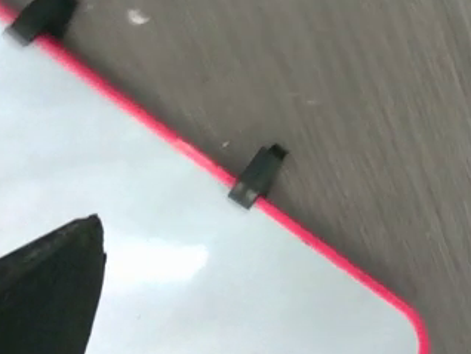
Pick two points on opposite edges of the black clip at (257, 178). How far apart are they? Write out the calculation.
Actual size ≈ 3.7 cm
Edge pixels: (239, 203), (282, 146)
Apparent size = sqrt((282 - 239)^2 + (203 - 146)^2) = 71 px
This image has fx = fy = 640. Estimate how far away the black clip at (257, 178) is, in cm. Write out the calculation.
Depth = focal length * actual size / apparent size = 640 * 3.7 / 71 = 33.4 cm
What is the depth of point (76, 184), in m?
0.315
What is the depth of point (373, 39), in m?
0.318
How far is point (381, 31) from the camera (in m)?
0.316
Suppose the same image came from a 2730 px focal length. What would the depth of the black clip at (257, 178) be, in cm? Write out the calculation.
Depth = focal length * actual size / apparent size = 2730 * 3.7 / 71 = 142.3 cm
